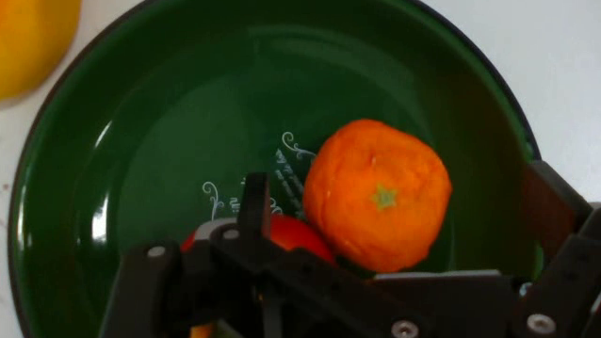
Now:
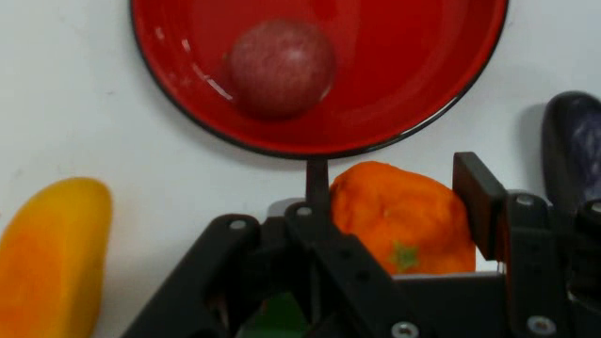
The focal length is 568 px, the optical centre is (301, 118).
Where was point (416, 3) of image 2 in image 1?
out of view
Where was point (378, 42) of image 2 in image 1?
out of view
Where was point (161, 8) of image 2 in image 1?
out of view
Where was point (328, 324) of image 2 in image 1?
on the gripper
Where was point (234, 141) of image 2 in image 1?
out of view
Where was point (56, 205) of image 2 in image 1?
out of view
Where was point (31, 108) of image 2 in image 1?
out of view
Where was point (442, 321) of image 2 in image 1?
on the gripper
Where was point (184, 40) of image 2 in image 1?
out of view
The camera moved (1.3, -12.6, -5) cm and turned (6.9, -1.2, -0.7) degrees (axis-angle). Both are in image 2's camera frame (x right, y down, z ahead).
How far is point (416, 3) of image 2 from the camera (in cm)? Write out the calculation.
Match in image 1: out of view, so can't triangulate
Depth by eye ≈ 38.9 cm
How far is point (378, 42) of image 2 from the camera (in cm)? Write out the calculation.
Match in image 1: out of view, so can't triangulate
Depth by eye ≈ 38.3 cm
